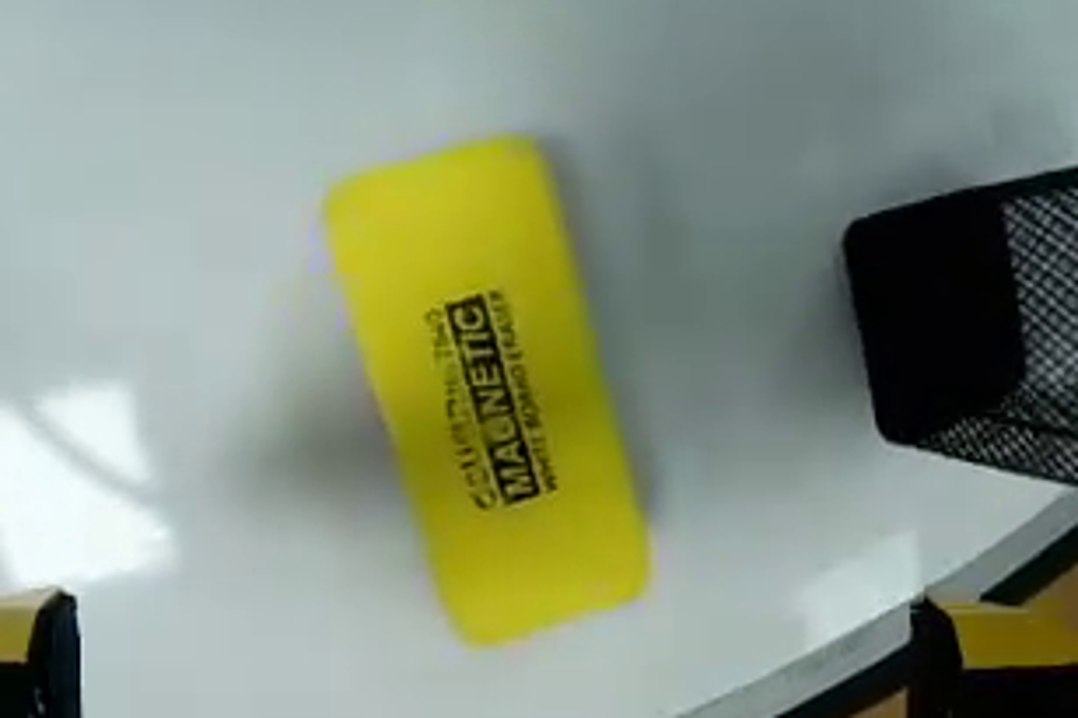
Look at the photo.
<question>How wide should I open the fingers to get around the yellow eraser near 456,271? Round it.</question>
<answer>~2 inches</answer>
